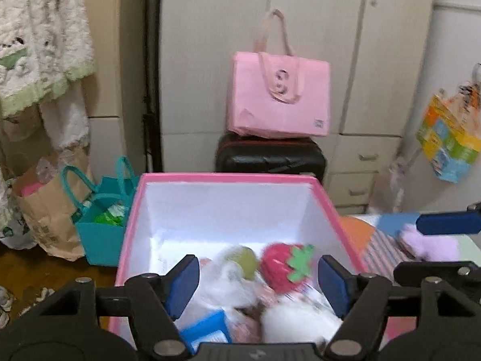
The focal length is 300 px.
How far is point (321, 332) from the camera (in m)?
0.233
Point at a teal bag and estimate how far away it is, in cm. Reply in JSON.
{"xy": [101, 241], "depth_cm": 87.2}
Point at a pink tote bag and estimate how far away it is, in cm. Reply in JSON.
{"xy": [279, 93], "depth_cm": 92.2}
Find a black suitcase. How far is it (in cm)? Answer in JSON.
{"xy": [237, 153], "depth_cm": 93.0}
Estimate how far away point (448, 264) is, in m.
0.147
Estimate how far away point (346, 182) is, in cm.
135.6
